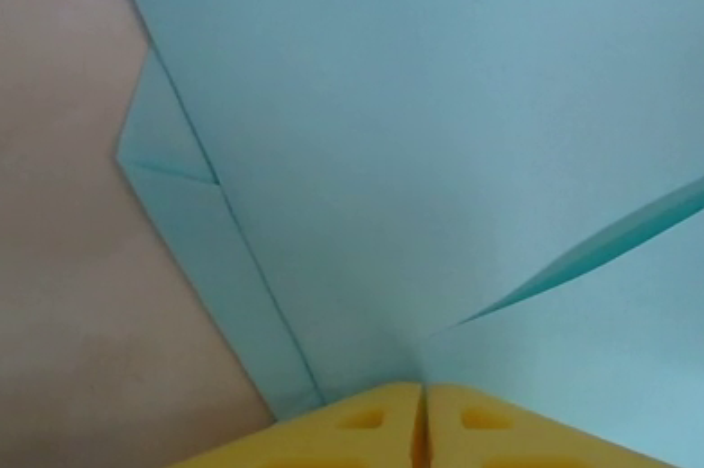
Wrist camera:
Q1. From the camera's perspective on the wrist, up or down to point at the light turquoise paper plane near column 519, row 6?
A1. up

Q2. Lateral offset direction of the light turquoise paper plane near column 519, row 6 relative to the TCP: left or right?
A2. right

